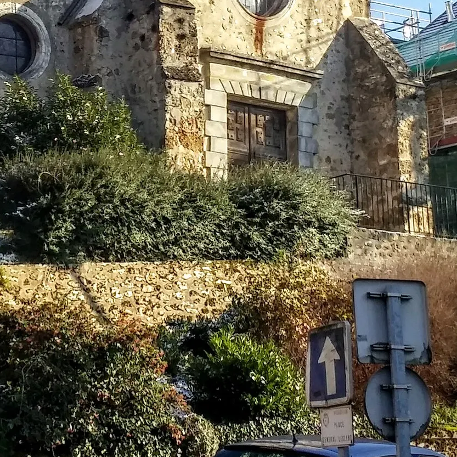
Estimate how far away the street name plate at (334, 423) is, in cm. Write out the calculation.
Endpoints: (336, 406), (336, 447)
Actual size ≈ 25.4 cm
Apparent size = 447 − 406 = 41 px
Focal length ≈ 1400 px
Depth = focal length × actual size / apparent size = 1400 × 25.4 / 41 = 867.3 cm
